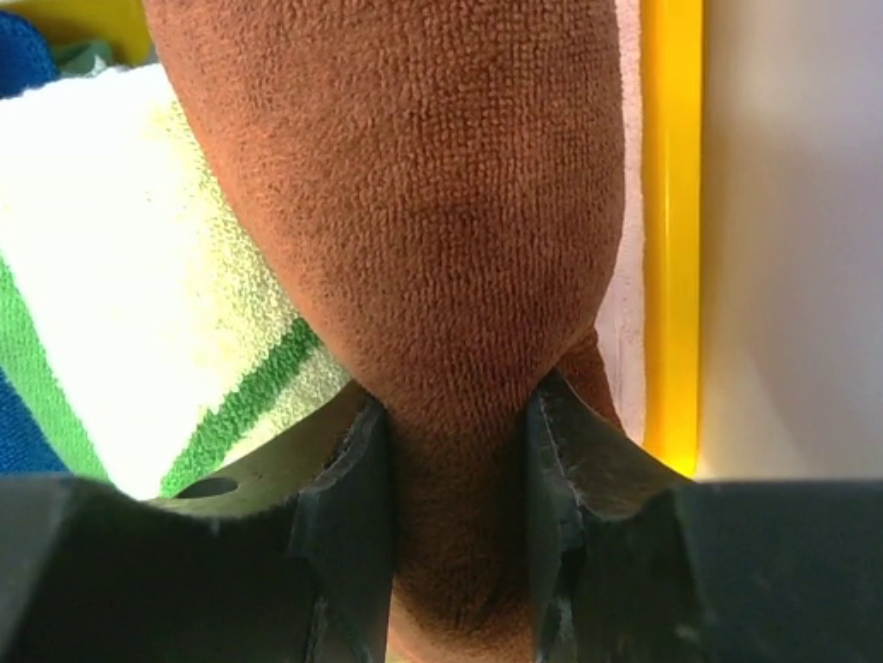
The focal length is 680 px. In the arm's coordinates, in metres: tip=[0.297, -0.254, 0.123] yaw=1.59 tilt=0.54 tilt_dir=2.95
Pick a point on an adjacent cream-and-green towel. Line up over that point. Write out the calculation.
Adjacent cream-and-green towel: at (110, 268)
Going straight down, the gripper lands at: (464, 358)
Gap right in the image ≈ -0.062 m
Gap up in the image ≈ 0.030 m
Image right, in the arm's axes = (cos(yaw), sin(yaw)) = (cos(1.59), sin(1.59)) = (-0.019, 1.000)
Image up, in the arm's axes = (-sin(yaw), cos(yaw)) = (-1.000, -0.019)
Move = gap right × image right + gap up × image up = -0.062 × (-0.019, 1.000) + 0.030 × (-1.000, -0.019) = (-0.029, -0.063) m
Goal = tip + move = (0.297, -0.254) + (-0.029, -0.063) = (0.268, -0.317) m
Length of the move = √((-0.029)² + (-0.063)²) = 0.069 m
Lined up before moving (within 0.02 m)? 0.069 ≥ 0.02, so no
